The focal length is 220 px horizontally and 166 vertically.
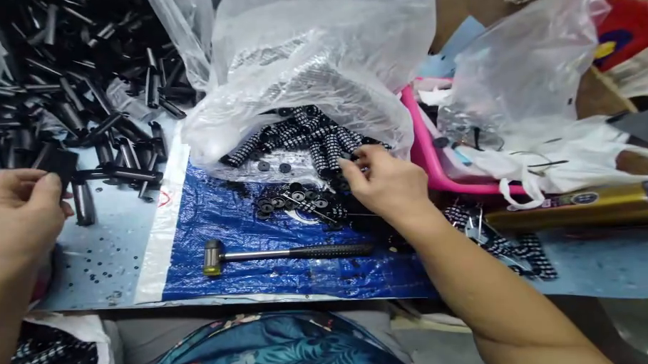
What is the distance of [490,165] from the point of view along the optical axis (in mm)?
381

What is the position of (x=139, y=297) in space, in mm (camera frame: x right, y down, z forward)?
(-241, 201, 233)

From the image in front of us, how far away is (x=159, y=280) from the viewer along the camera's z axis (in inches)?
9.83

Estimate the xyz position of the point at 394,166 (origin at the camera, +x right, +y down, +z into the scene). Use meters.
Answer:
(0.078, -0.022, 0.287)

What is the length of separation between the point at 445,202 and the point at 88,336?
0.59m

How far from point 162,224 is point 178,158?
14.9 cm

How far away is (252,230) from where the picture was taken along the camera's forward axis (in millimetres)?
325

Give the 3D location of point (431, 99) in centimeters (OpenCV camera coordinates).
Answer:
(19.1, -20.3, 48.8)

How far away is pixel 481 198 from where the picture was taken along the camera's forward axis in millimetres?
461

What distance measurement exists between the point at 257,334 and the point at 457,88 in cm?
62.0

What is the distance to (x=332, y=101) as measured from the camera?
0.20 m

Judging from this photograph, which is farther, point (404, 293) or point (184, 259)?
point (404, 293)

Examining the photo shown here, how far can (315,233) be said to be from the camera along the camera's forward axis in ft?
1.15

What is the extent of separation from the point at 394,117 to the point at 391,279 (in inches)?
11.77

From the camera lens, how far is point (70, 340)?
0.23m

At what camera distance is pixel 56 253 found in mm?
230

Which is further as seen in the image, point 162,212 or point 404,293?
point 404,293

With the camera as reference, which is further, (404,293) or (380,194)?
(404,293)

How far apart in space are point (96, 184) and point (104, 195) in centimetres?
2.9

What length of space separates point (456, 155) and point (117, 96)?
0.61m

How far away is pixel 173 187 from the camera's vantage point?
0.31 meters
